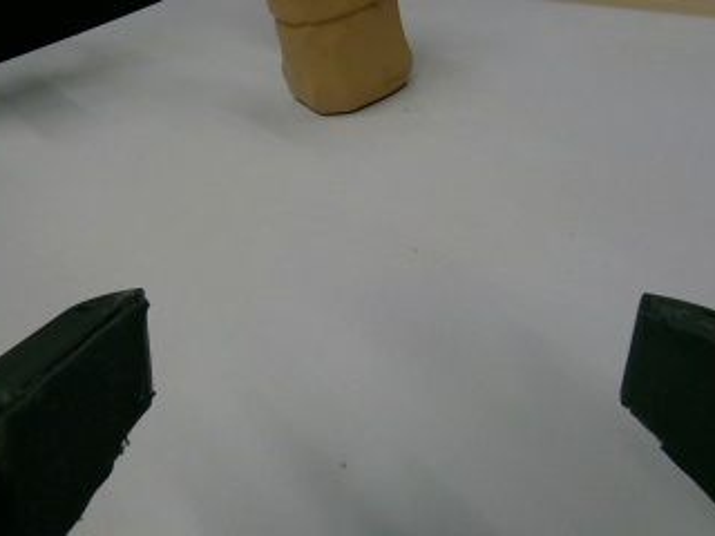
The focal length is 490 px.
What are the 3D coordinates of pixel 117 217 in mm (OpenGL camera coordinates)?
(-136, 28, -269)

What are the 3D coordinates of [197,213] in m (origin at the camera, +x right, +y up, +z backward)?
(-0.087, 0.030, -0.259)

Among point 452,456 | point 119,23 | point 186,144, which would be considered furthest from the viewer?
point 119,23

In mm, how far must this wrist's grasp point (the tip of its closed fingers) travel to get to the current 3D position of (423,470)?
65

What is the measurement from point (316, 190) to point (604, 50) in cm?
21.0

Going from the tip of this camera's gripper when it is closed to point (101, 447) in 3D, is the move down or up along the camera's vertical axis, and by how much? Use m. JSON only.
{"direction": "down", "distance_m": 0.021}

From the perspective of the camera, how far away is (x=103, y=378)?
7.3 centimetres

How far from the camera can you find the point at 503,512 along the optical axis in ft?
0.440

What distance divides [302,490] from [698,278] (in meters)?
0.155

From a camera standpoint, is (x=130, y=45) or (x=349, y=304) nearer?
(x=349, y=304)

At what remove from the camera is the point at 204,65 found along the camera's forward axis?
1.353 feet

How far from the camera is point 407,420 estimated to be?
15.7cm

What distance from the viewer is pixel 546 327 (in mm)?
173

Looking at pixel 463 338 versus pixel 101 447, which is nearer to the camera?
pixel 101 447

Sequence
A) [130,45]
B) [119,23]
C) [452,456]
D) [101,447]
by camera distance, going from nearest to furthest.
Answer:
1. [101,447]
2. [452,456]
3. [130,45]
4. [119,23]

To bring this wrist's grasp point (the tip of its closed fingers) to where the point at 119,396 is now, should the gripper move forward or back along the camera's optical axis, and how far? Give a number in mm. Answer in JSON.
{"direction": "back", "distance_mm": 36}

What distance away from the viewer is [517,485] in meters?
0.138

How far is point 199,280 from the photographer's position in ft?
0.724

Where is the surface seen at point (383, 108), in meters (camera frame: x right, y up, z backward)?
(0.016, 0.100, -0.305)

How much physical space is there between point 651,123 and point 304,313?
7.79 inches

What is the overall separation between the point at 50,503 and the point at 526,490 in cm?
12.0

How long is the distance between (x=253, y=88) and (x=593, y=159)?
242 millimetres

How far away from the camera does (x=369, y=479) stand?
0.146 metres

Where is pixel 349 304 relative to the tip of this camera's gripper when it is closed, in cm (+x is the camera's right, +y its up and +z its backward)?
(-0.7, -0.8, -8.3)

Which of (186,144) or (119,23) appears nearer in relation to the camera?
(186,144)

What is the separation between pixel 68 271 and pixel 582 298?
238mm

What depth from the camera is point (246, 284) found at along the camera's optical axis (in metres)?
0.214
